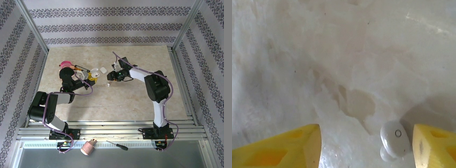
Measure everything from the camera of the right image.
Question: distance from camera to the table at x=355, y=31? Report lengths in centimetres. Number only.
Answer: 15.7

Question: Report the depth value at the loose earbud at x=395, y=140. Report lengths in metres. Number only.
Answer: 0.123

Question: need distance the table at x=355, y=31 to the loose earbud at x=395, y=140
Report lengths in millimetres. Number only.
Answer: 80

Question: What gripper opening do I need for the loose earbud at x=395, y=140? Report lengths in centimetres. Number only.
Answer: 1.6

